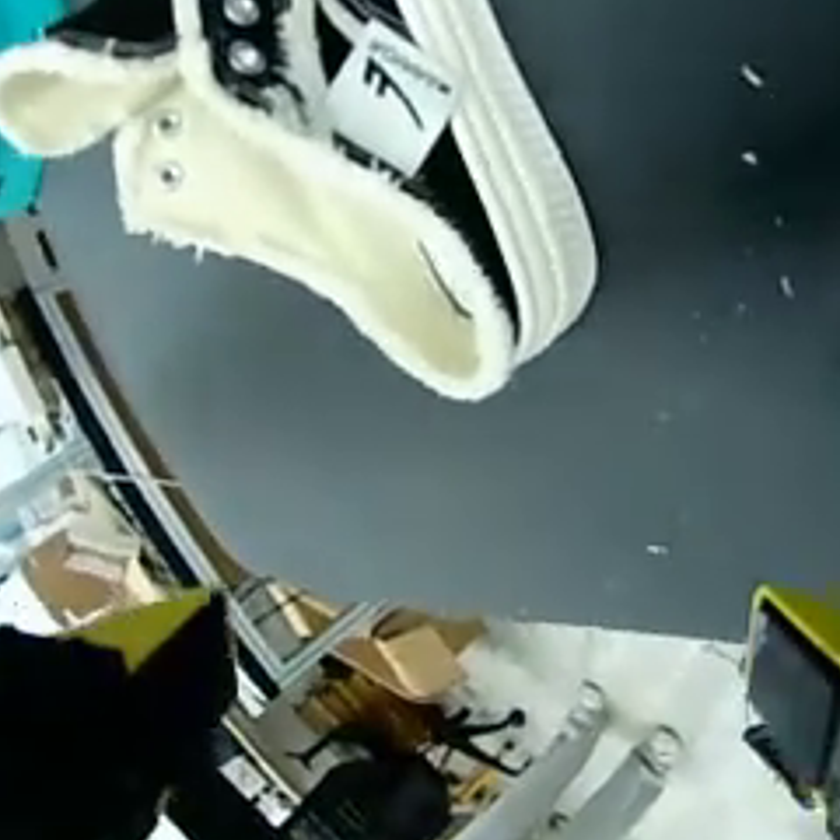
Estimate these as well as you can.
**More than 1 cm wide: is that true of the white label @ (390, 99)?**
Yes.

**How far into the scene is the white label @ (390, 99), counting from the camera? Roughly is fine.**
The depth is 20 cm.

